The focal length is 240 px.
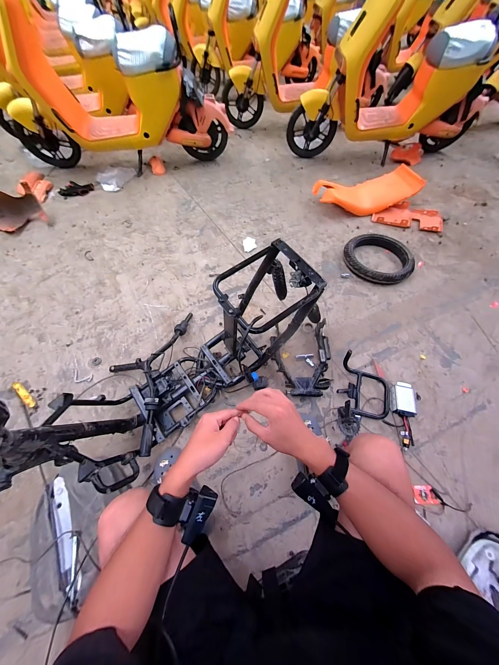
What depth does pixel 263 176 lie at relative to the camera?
5.979ft

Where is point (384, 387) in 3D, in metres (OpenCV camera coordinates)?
(0.543, 0.223, 0.947)

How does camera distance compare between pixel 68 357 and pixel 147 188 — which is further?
pixel 147 188

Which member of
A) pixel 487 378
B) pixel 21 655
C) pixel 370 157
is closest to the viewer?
pixel 21 655

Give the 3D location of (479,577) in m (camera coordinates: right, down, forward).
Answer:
(0.652, 0.695, 0.668)

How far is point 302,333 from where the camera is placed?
1.09 metres

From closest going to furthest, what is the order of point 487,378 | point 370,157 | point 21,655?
1. point 21,655
2. point 487,378
3. point 370,157

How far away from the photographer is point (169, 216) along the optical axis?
1552 millimetres

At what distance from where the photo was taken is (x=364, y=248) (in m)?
1.39

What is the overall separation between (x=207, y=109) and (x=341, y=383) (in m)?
2.00

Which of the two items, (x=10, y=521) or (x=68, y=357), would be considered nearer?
(x=10, y=521)

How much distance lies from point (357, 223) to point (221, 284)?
3.325 ft

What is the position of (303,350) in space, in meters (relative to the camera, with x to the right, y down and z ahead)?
(0.239, 0.079, 1.043)

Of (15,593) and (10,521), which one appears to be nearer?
(15,593)

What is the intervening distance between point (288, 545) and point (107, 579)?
1.944ft

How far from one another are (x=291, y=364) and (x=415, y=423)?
0.50 m

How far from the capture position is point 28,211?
4.900ft

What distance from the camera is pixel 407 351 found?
1058 mm

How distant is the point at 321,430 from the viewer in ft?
2.85

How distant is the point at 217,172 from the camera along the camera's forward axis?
6.117 ft

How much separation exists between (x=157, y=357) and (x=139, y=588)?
75.1cm

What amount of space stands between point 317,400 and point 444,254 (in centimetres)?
124.1

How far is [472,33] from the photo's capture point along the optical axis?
1407 millimetres
